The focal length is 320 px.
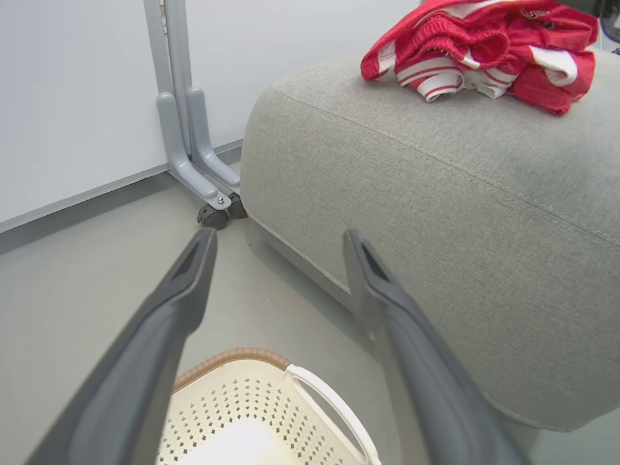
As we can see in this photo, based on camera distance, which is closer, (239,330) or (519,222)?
(519,222)

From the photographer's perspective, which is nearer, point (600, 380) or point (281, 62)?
point (600, 380)

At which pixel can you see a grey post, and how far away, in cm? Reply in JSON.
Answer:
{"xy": [180, 97], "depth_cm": 62.7}

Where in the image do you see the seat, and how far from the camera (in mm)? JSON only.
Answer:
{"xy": [471, 213], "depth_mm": 313}

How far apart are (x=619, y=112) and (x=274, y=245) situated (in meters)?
0.49

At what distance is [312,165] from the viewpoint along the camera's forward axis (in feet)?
1.31

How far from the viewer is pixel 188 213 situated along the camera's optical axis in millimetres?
685

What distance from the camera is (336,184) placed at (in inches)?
15.18

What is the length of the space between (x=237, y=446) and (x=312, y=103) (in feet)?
1.45

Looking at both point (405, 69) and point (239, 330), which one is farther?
point (239, 330)

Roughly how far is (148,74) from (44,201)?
310 millimetres

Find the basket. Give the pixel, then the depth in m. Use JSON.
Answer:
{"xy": [245, 356], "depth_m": 0.329}

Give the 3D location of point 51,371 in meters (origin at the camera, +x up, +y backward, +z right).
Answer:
(-0.201, -0.408, -0.369)

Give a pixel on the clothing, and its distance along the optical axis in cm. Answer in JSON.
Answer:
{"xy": [477, 51], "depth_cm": 35.1}

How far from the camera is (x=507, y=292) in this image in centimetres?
31.0

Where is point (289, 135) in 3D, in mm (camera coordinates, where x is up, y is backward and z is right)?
(128, -415, -27)

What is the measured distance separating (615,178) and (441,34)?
21.0 cm

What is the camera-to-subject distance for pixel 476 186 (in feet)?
1.03

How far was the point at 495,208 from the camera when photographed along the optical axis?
305mm

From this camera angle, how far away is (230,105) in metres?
0.74

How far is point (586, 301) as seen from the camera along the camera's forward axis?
0.922 ft
